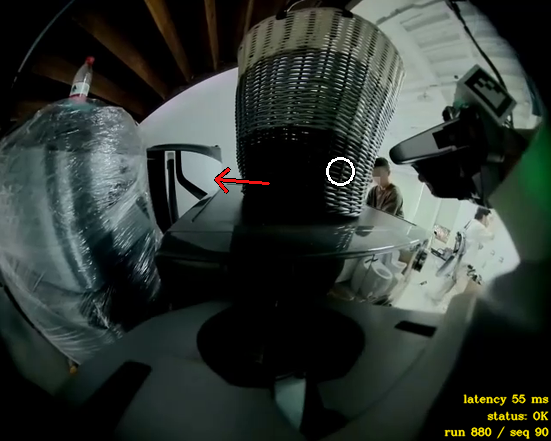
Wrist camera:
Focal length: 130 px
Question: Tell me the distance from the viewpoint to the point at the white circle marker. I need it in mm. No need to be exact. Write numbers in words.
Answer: two hundred four millimetres

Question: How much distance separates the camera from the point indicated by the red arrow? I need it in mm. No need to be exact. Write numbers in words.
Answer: nine hundred fifteen millimetres

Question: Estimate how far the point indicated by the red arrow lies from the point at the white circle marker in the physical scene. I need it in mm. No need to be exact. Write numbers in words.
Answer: nine hundred thirty-one millimetres

